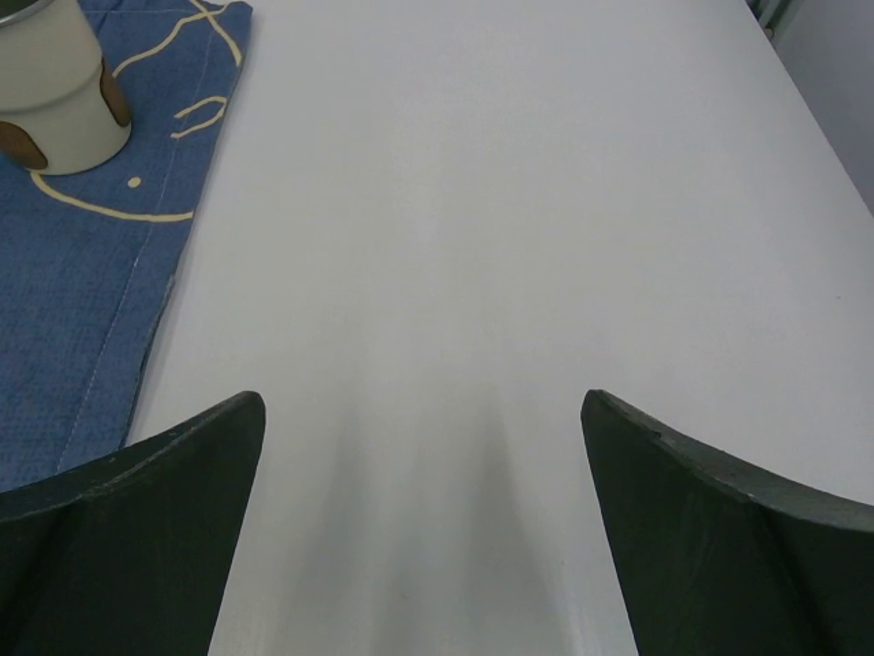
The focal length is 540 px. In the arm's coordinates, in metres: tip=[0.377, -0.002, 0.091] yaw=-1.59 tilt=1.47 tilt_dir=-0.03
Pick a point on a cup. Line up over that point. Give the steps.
Cup: pixel (64, 115)
Going straight down, the gripper lands at: (420, 488)
Gap right in the image ≈ -0.175 m
Gap up in the image ≈ 0.165 m
Image right, in the arm's axes = (cos(yaw), sin(yaw)) = (cos(-1.59), sin(-1.59)) = (-0.019, -1.000)
Image up, in the arm's axes = (-sin(yaw), cos(yaw)) = (1.000, -0.019)
Move = gap right × image right + gap up × image up = -0.175 × (-0.019, -1.000) + 0.165 × (1.000, -0.019) = (0.168, 0.172) m
New position = tip + move = (0.377, -0.002) + (0.168, 0.172) = (0.545, 0.170) m
Length of the move = √(0.168² + 0.172²) = 0.240 m
Lined up to begin with (within 0.02 m)? 0.240 ≥ 0.02, so no
